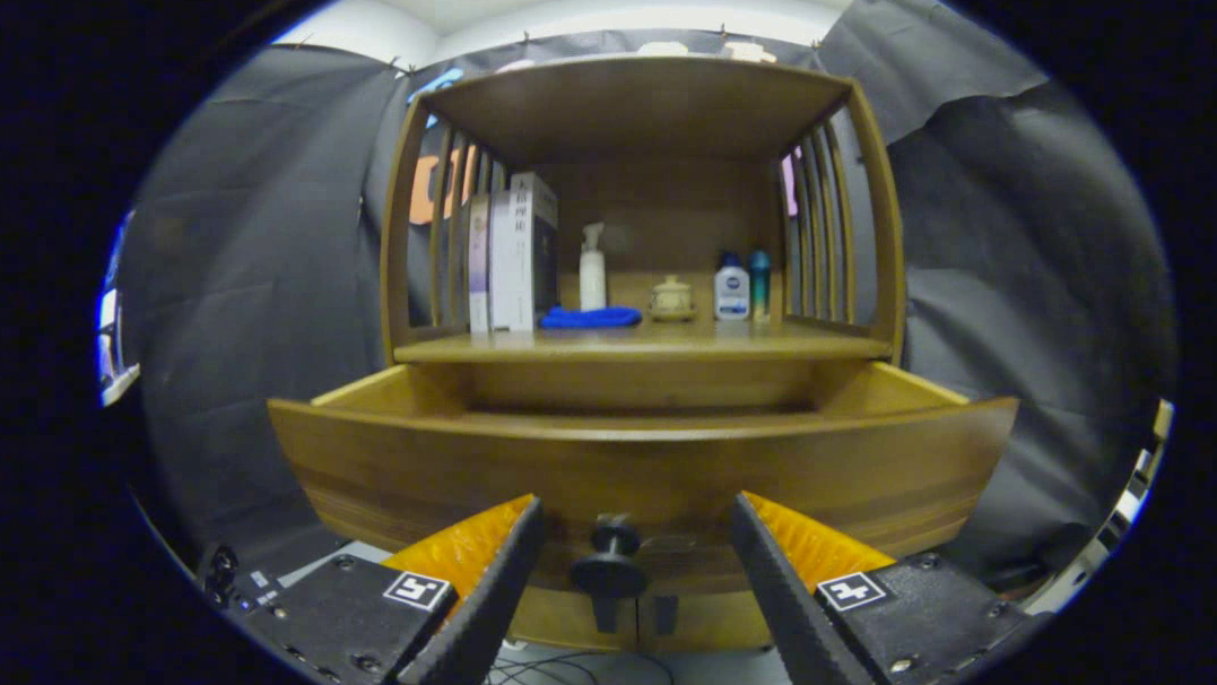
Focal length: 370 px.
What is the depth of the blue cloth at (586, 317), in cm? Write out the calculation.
True size ≈ 14.7 cm
Opposite edges: (542, 317), (641, 317)
Size in the image = 641 - 542 = 99 px
Depth = focal length × true size / size in the image = 370 × 14.7 / 99 = 54.9 cm
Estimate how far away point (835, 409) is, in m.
0.370
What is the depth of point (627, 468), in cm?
14.6
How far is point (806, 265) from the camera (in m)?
0.528
